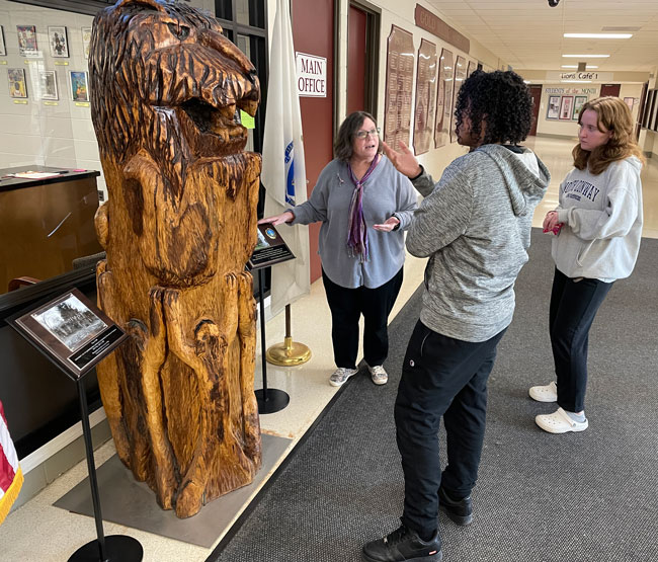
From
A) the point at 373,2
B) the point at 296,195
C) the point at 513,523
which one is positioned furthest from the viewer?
the point at 373,2

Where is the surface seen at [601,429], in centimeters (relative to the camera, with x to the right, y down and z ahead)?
(134, 73, 265)

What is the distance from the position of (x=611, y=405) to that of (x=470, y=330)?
5.74 feet

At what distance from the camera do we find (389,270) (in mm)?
2703

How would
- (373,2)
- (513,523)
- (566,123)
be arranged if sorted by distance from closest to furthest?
(513,523) → (373,2) → (566,123)

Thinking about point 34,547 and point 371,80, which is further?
point 371,80

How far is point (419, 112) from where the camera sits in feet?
23.7

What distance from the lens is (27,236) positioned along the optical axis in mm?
2359

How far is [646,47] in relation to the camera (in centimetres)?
1051

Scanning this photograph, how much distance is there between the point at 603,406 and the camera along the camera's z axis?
2.85 metres

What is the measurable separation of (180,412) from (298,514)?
1.92 ft

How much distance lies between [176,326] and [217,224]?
0.38 metres

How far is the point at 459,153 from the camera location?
11.6 m

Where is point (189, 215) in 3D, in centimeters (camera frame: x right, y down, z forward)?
(-45, -21, 172)

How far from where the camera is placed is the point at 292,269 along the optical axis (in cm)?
321

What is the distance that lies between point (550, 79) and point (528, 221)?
2037 cm

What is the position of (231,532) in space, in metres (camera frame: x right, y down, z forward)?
(-0.35, 0.90, 1.93)

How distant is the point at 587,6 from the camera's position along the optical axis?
20.8 ft

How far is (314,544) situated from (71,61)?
7.59ft

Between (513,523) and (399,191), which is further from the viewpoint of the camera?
(399,191)

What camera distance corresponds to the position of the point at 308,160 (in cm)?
420

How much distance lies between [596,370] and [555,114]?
2418 cm

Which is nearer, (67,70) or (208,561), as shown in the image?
(208,561)
